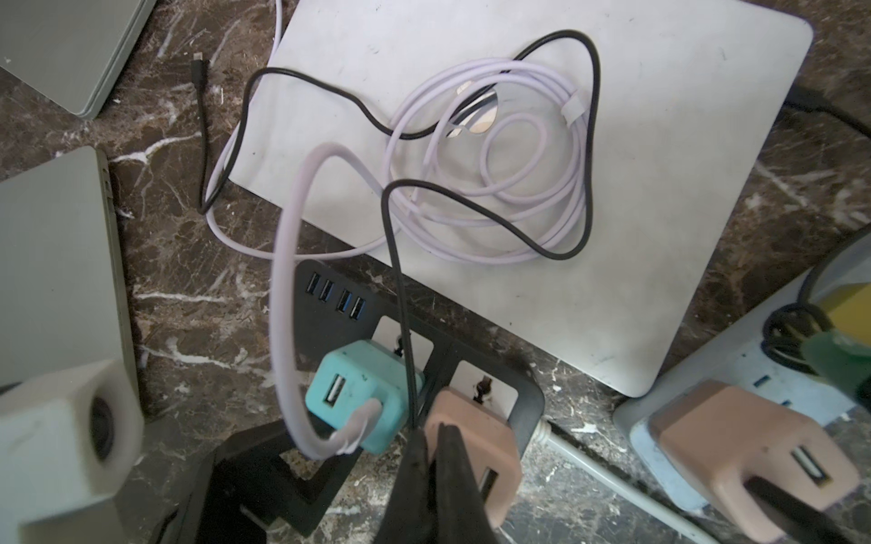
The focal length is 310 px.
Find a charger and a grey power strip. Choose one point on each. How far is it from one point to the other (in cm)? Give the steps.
Charger: pixel (361, 372), depth ~ 12.5 cm
Grey power strip: pixel (730, 359), depth ~ 14.6 cm
Offset across the image ~ 17.2 cm
Depth offset = 14.6 - 12.5 = 2.1 cm
Total distance = sqrt(offset across the image**2 + depth offset**2) = sqrt(17.2**2 + 2.1**2) = 17.3 cm
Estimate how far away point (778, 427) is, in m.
0.10
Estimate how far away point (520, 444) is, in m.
0.15
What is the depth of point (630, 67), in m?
0.18
